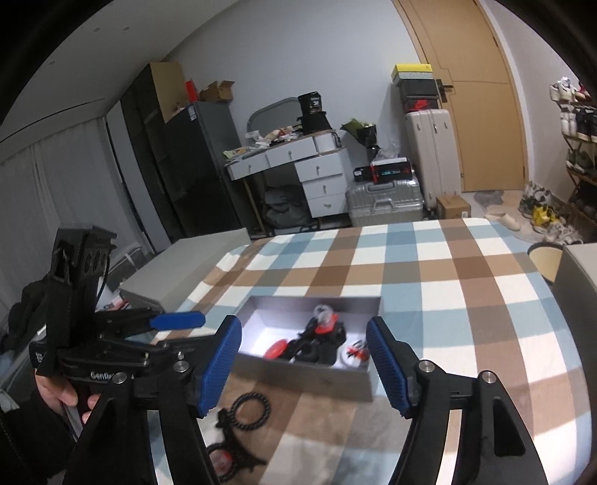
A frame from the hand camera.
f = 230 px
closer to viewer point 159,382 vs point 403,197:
point 159,382
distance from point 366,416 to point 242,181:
216.5 centimetres
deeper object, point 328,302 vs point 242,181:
point 242,181
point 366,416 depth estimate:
18.2 centimetres
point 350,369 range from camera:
17.3 centimetres
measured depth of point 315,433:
18.0 centimetres
